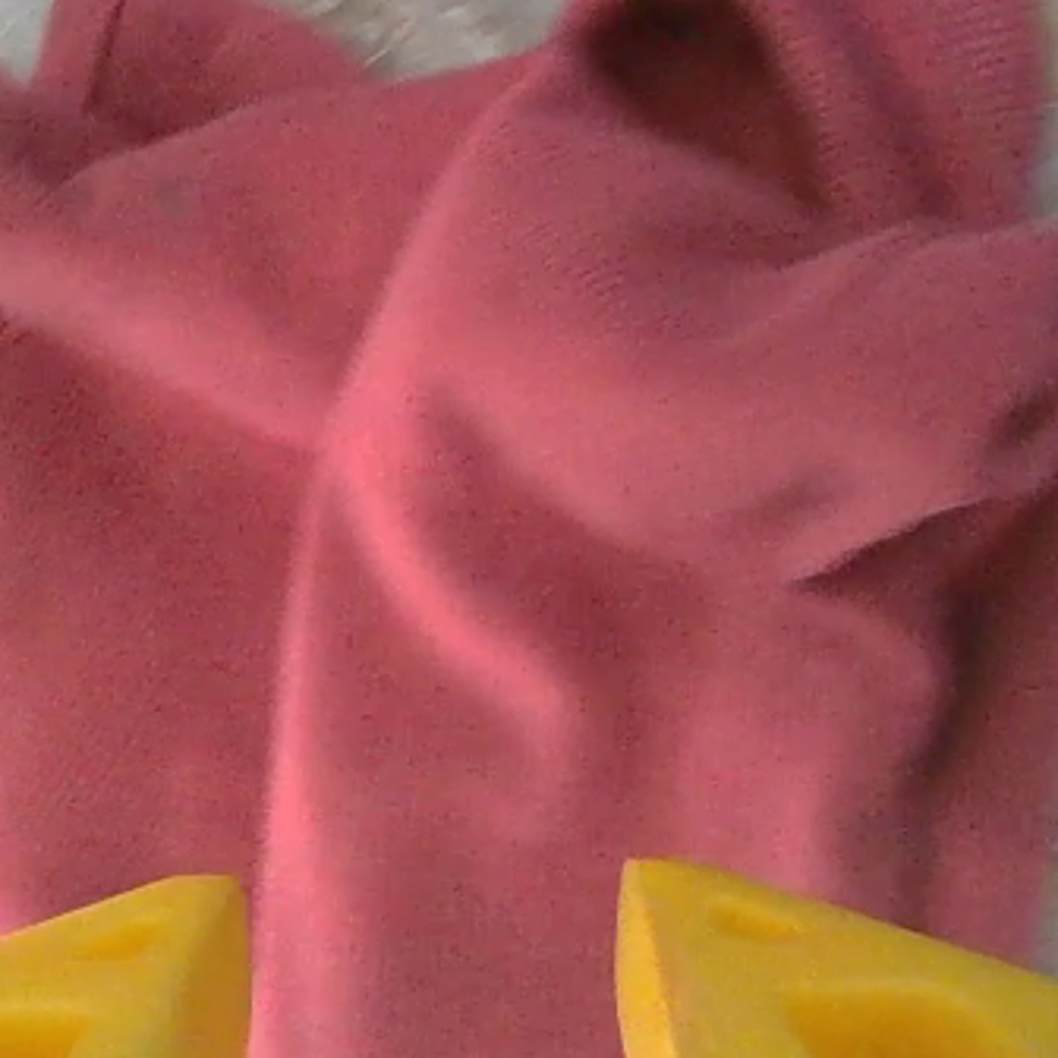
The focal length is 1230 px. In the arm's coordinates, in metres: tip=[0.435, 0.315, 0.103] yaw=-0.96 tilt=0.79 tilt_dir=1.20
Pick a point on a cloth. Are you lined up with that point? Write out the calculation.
Cloth: at (404, 505)
Spot straight below the gripper: (637, 859)
Gap right in the image ≈ -0.017 m
Gap up in the image ≈ 0.038 m
Image right, in the arm's axes = (cos(yaw), sin(yaw)) = (cos(-0.96), sin(-0.96)) = (0.574, -0.819)
Image up, in the arm's axes = (-sin(yaw), cos(yaw)) = (0.819, 0.574)
Move = gap right × image right + gap up × image up = -0.017 × (0.574, -0.819) + 0.038 × (0.819, 0.574) = (0.021, 0.036) m
Target = tip + move = (0.435, 0.315) + (0.021, 0.036) = (0.456, 0.351) m
Distance to move = √(0.021² + 0.036²) = 0.042 m
Lined up (within 0.02 m)? 0.042 ≥ 0.02, so no
